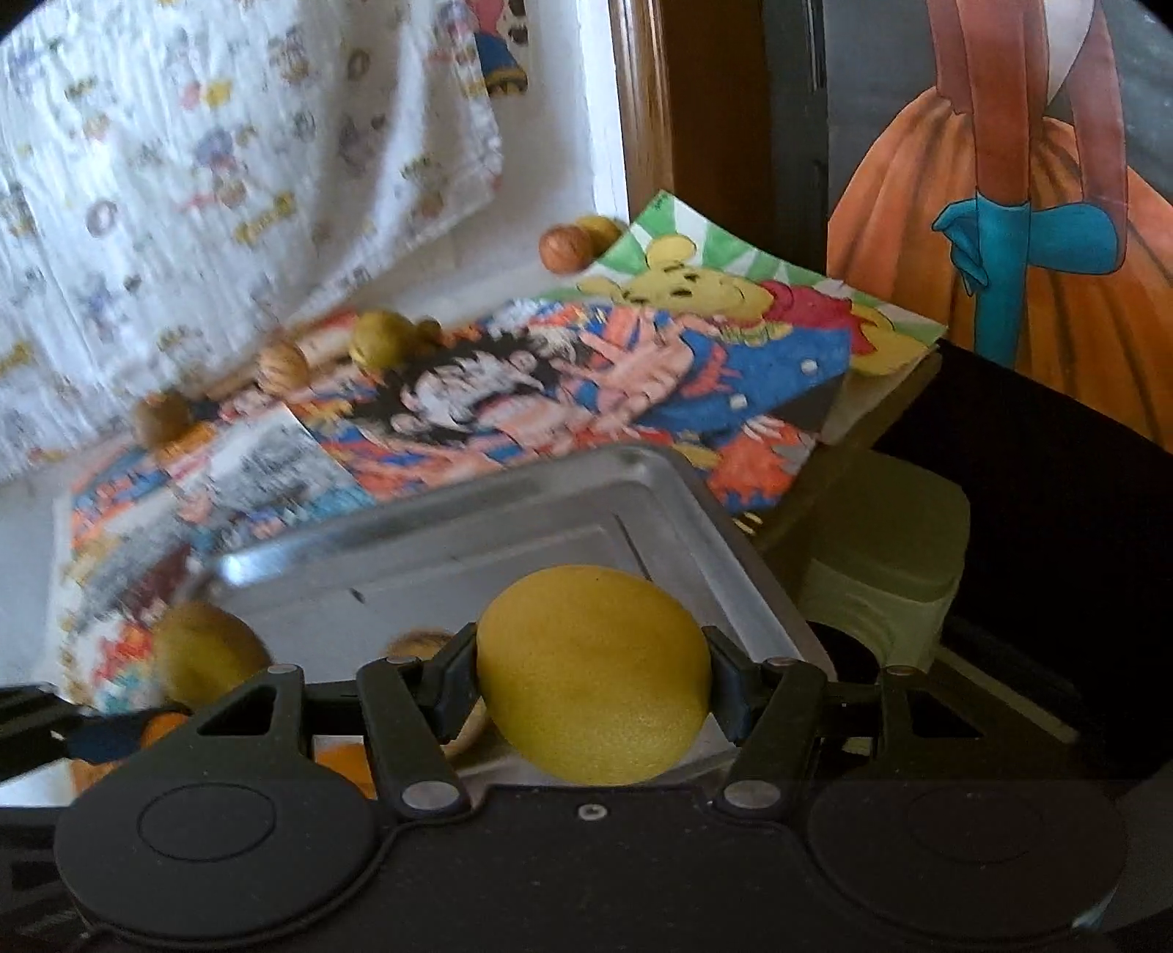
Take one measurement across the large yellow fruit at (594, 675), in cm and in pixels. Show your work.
Actual size ≈ 5.0 cm
Opposite edges: (478, 675), (710, 675)
Apparent size = 710 - 478 = 232 px
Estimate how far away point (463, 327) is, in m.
0.525
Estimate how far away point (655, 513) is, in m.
0.281
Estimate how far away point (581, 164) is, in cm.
63.7
